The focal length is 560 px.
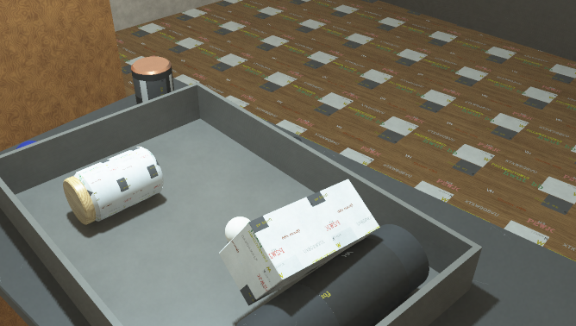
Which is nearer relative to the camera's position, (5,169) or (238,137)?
(5,169)

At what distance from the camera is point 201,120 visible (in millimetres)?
1081

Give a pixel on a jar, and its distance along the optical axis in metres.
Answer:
(113, 184), 0.801 metres

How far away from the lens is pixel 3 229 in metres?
0.82

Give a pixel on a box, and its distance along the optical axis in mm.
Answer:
(296, 240), 604 mm

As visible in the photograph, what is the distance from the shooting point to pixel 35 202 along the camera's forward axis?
868mm

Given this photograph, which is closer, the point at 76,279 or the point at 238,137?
the point at 76,279

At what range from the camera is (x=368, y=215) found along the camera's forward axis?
67.5 cm

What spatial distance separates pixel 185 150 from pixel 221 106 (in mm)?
102

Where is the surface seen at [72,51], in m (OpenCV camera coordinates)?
(-0.491, -0.254, 1.267)

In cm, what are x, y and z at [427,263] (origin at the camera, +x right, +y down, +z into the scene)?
(16.9, 12.2, 68.6)

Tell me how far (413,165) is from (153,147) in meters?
1.67

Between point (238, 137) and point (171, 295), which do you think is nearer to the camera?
point (171, 295)

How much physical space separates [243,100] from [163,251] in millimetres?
2206

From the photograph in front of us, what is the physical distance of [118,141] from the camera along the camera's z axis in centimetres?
97.7

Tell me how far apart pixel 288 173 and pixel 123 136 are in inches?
11.83

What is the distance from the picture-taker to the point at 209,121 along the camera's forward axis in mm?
1062

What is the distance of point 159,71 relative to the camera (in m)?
1.01

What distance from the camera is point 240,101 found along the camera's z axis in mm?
2933
